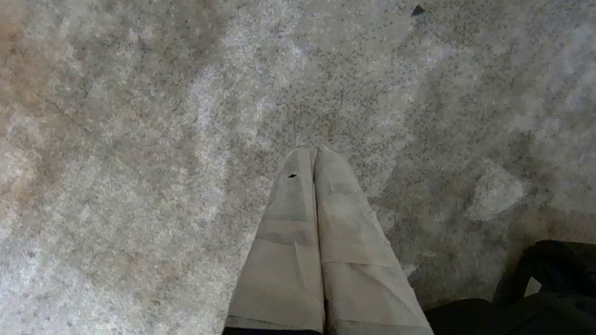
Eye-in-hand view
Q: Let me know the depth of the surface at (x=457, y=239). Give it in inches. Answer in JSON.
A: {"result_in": 20.4}
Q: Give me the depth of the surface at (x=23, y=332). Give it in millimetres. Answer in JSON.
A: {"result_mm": 528}
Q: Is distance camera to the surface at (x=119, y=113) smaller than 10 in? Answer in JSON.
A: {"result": false}
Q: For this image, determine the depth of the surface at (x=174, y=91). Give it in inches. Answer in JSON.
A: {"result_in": 18.3}
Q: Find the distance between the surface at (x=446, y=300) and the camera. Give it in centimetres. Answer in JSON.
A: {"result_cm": 53.5}
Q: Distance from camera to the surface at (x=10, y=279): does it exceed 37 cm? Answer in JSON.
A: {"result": true}
